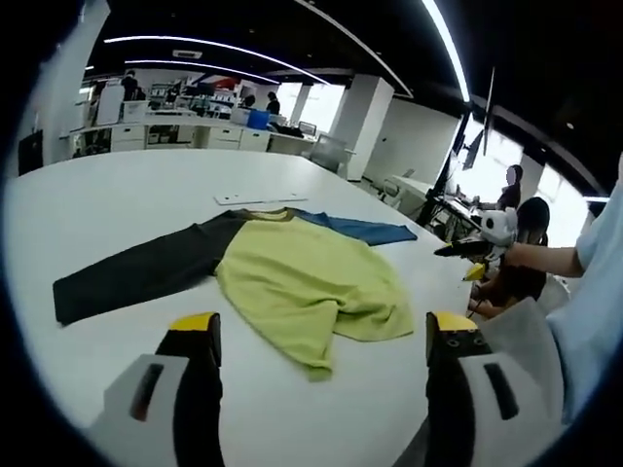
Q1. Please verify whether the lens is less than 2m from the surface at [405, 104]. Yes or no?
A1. No.

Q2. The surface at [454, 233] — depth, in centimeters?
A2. Approx. 200.9cm.

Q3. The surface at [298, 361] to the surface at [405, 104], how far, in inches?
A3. Approx. 223.8in.

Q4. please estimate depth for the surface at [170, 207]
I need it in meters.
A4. Approx. 0.369m.

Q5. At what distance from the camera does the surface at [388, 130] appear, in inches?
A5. Approx. 184.6in.

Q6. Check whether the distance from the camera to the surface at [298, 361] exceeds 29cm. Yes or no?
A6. No.

